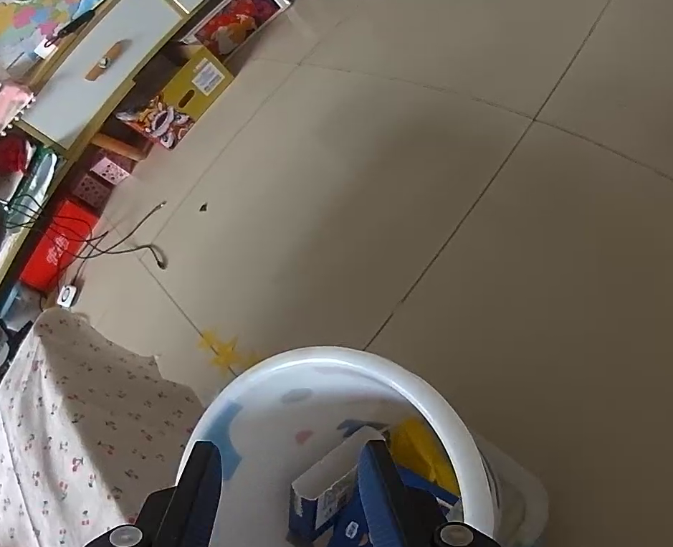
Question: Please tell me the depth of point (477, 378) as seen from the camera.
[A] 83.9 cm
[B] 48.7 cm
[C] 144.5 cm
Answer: [B]

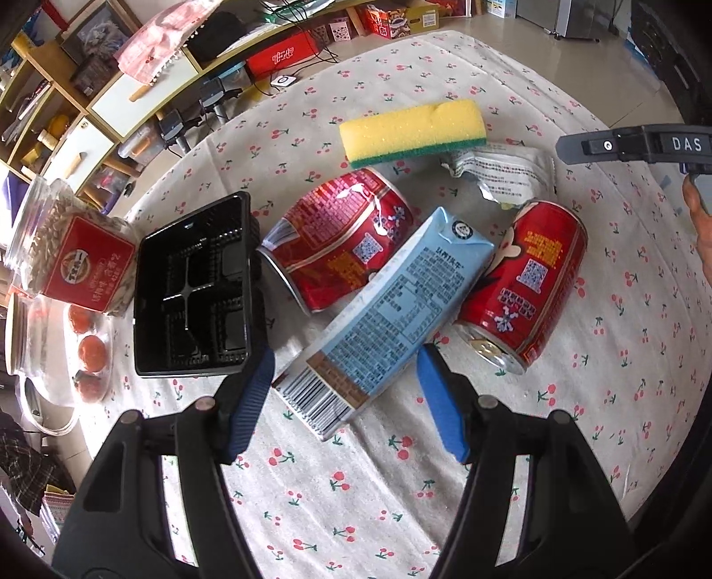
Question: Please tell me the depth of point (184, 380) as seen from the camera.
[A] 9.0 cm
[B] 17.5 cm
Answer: [B]

